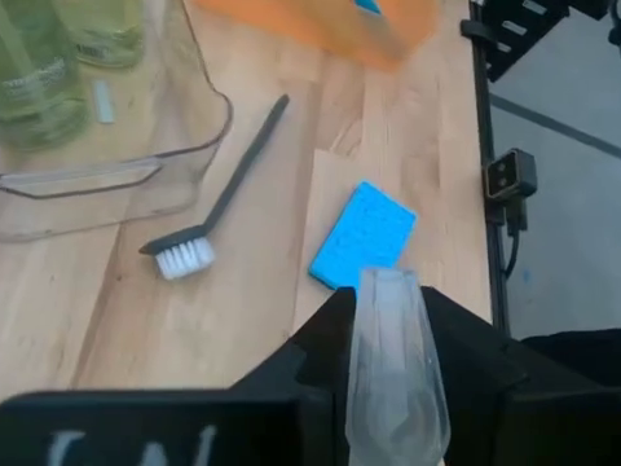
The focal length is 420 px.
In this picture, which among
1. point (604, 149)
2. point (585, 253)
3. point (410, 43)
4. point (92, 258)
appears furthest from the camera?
point (604, 149)

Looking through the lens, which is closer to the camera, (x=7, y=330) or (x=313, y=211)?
(x=7, y=330)

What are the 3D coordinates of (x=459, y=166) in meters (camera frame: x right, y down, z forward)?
(0.168, -0.075, 0.456)

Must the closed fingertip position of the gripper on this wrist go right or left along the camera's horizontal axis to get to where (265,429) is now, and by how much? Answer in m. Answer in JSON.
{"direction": "left", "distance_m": 0.025}

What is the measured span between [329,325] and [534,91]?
7.596ft

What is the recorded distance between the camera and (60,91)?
306 millimetres

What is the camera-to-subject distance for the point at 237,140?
37.9 centimetres

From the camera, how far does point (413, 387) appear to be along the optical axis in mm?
78

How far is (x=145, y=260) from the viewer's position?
319 millimetres

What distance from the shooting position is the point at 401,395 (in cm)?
7.8

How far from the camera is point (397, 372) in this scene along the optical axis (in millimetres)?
80

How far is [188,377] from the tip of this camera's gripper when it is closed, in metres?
0.23

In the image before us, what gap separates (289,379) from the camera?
0.203ft

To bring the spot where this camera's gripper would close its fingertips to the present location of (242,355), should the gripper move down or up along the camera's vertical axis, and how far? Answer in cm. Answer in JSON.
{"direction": "down", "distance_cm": 7.0}

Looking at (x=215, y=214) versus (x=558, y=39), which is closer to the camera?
(x=215, y=214)

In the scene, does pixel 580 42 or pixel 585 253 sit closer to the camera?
pixel 585 253

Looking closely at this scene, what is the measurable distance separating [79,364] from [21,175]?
0.434 ft

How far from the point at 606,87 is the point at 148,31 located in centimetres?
265.8

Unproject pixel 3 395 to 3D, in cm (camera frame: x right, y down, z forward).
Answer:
(-18.3, 9.7, 26.6)

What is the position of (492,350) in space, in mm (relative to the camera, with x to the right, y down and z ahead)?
(31, 20, 68)

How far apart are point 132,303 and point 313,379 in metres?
0.28

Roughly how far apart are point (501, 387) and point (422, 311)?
32 millimetres

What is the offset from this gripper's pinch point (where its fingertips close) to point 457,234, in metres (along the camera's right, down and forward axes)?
(0.130, -0.018, 0.310)

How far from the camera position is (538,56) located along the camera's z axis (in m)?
2.11

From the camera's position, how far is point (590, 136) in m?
2.00

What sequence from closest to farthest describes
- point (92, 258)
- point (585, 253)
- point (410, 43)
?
point (92, 258), point (410, 43), point (585, 253)

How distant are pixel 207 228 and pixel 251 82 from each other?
0.16 metres
